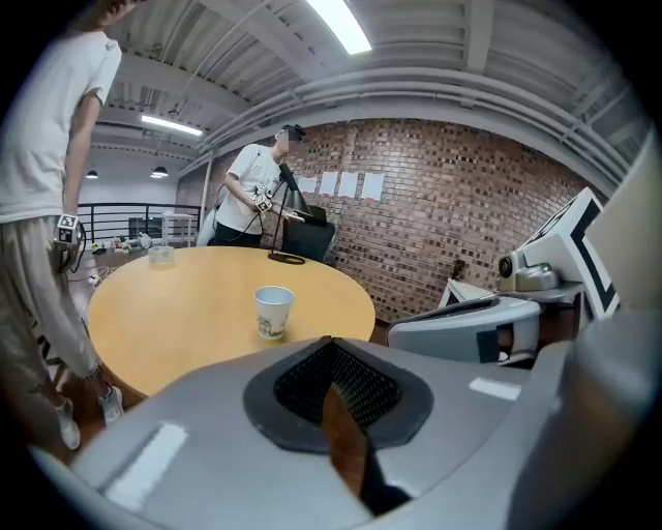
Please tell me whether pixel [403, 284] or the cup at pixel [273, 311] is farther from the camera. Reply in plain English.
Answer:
Looks like pixel [403, 284].
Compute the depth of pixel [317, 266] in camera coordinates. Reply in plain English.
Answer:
About 876 millimetres.
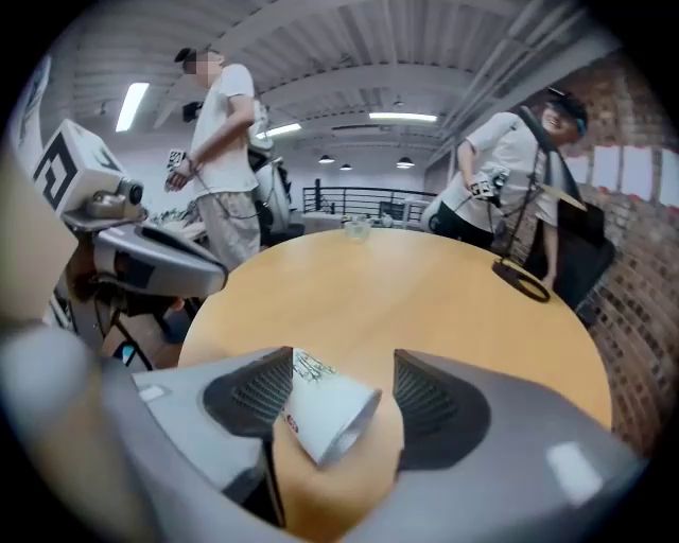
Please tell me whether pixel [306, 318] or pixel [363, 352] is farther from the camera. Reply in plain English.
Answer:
Looks like pixel [306, 318].
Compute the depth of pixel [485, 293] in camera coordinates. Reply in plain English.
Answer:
About 298 millimetres.
